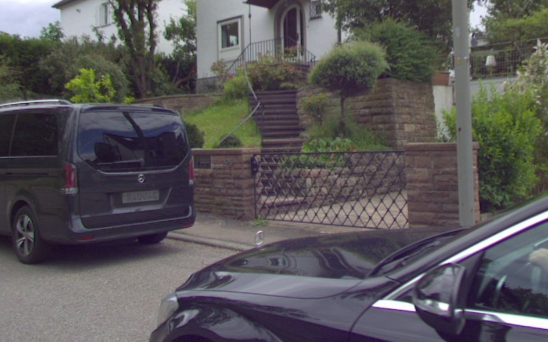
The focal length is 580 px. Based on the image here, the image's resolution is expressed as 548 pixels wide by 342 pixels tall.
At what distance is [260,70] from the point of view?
787 inches

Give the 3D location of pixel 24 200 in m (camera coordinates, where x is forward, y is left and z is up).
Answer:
(7.11, 2.96, -0.32)

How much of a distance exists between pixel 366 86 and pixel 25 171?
7.63 metres

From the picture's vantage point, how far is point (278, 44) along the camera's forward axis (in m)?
22.8

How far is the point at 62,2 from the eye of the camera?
117 feet

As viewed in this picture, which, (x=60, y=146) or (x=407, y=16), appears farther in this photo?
(x=407, y=16)

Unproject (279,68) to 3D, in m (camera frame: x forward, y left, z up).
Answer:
(19.70, -0.20, 3.44)

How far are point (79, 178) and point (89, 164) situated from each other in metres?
0.19

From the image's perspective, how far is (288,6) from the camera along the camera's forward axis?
2254 centimetres

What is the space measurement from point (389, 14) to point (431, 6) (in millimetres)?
1670

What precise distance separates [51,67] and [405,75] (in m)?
13.9

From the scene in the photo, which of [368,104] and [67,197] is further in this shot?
[368,104]

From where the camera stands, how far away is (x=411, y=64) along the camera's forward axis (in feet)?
46.9

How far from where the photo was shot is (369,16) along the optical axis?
48.2ft

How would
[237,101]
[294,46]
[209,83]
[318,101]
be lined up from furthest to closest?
1. [209,83]
2. [294,46]
3. [237,101]
4. [318,101]

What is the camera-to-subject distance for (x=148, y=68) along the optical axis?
2467 cm

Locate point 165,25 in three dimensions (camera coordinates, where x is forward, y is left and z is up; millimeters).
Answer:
(31043, 5839, 7679)

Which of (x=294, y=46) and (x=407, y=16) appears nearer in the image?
(x=407, y=16)

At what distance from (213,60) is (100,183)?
1964 centimetres

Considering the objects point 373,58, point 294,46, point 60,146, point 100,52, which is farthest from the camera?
point 294,46

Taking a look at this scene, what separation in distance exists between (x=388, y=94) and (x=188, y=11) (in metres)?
18.3

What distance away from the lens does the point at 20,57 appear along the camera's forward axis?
76.6 ft

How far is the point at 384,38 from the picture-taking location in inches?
552
